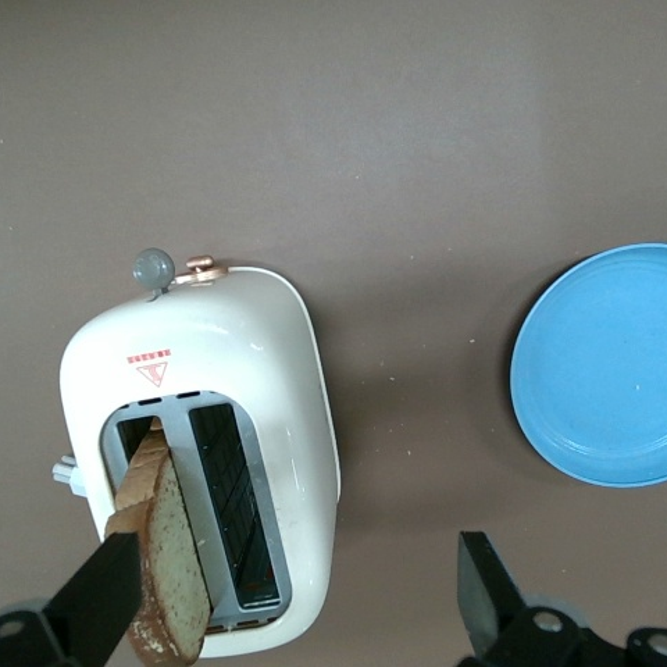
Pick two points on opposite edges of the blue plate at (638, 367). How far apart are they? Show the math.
True size: about 19.8 cm
Edges: (638, 245), (638, 485)
Apparent size = 485 - 245 = 240 px
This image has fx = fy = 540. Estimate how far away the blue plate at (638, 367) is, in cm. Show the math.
Distance from the camera = focal length * true size / apparent size = 540 * 19.8 / 240 = 44.5 cm
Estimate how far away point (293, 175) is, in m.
0.42
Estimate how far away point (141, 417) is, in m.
0.32
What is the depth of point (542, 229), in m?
0.42
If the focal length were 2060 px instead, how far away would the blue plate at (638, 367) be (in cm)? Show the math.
Distance from the camera = focal length * true size / apparent size = 2060 * 19.8 / 240 = 169.9 cm
